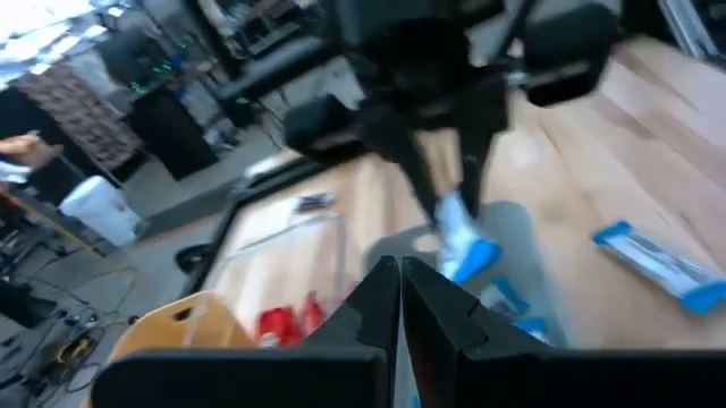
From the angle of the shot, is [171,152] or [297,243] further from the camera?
[171,152]

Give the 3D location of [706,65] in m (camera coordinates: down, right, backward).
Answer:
(-0.160, 0.382, -0.410)

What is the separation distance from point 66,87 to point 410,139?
6037 millimetres

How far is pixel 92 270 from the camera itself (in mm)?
3538

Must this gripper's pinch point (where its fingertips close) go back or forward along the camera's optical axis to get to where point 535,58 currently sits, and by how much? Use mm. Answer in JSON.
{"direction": "forward", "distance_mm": 76}

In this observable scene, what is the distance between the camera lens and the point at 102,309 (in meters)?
2.811

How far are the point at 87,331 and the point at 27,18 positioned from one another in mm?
3856

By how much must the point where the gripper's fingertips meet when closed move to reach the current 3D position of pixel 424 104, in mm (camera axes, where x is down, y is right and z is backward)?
(-79, 24, -105)

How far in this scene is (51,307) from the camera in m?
3.098

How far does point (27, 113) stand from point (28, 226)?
1280 millimetres

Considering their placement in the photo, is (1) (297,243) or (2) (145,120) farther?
(2) (145,120)

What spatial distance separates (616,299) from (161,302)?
9.091 feet

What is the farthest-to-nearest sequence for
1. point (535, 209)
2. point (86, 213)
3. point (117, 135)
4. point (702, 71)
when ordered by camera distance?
point (117, 135) → point (86, 213) → point (702, 71) → point (535, 209)

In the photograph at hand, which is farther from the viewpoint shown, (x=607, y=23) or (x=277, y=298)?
(x=277, y=298)

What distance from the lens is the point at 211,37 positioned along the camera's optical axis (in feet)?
3.135

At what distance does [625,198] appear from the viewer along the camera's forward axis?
1.092ft

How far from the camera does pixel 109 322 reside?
260.6 centimetres

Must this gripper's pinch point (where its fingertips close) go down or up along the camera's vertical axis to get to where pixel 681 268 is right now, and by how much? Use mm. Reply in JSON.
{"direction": "down", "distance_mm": 24}

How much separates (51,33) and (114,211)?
249.6 centimetres

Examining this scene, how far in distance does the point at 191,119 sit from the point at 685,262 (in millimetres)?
4488

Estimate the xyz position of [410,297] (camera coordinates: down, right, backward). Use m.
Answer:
(0.022, 0.010, -0.088)

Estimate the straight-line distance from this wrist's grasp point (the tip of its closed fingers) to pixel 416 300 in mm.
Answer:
27

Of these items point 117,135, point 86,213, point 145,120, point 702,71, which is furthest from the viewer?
point 117,135

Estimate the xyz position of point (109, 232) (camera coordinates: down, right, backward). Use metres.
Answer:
(0.251, -2.513, -3.565)

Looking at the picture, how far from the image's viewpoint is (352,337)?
61 millimetres

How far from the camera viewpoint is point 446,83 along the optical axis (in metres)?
0.207

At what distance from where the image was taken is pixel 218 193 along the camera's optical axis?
352.0cm
